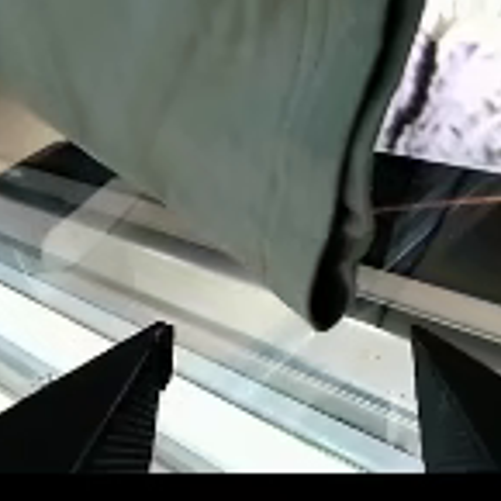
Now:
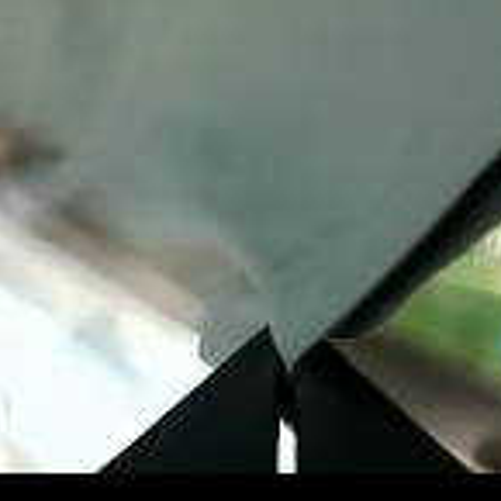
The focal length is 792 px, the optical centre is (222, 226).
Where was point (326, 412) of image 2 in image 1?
on the gripper
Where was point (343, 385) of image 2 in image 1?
on the gripper
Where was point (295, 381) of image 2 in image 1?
on the gripper
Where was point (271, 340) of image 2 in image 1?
on the gripper
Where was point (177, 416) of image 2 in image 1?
on the gripper
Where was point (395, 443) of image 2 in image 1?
on the gripper
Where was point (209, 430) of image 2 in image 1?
on the gripper
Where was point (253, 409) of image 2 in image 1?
on the gripper
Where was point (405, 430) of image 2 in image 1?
on the gripper
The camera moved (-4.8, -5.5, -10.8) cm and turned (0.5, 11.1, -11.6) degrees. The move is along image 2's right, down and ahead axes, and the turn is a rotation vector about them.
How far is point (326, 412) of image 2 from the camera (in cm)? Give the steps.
In image 1: it moves with the camera, so can't triangulate
Depth ~ 12.2 cm
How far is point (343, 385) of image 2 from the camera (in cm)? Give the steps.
In image 1: it moves with the camera, so can't triangulate
Depth ~ 13.2 cm
